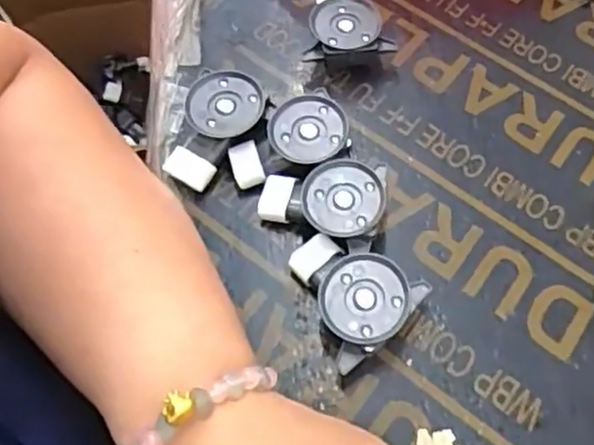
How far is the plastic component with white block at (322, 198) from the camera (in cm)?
34.7
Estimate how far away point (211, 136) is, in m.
0.352
